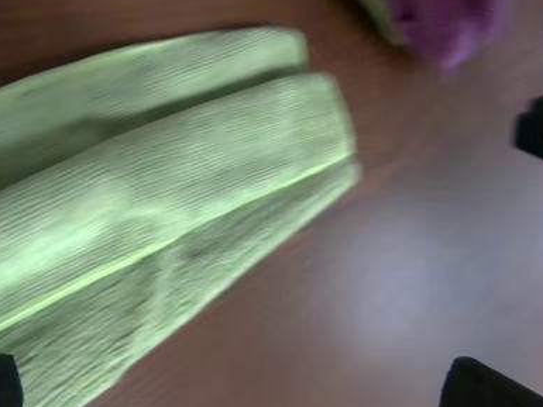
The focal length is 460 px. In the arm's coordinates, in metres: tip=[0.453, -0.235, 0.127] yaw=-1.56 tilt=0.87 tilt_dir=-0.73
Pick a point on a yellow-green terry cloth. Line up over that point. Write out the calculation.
Yellow-green terry cloth: at (102, 188)
Where the gripper would land: (44, 330)
Error right in the picture: about 0.017 m
Error up in the picture: about 0.059 m
Picture right, in the arm's axes = (cos(yaw), sin(yaw)) = (cos(-1.56), sin(-1.56)) = (0.011, -1.000)
Picture up, in the arm's axes = (-sin(yaw), cos(yaw)) = (1.000, 0.011)
Move = error right * picture right + error up * picture up = 0.017 * (0.011, -1.000) + 0.059 * (1.000, 0.011) = (0.059, -0.016) m
Target = tip + move = (0.453, -0.235) + (0.059, -0.016) = (0.512, -0.251) m
Distance to move = sqrt(0.059^2 + (-0.016)^2) = 0.061 m
Lined up before the move (within 0.02 m)? 0.061 >= 0.02, so no
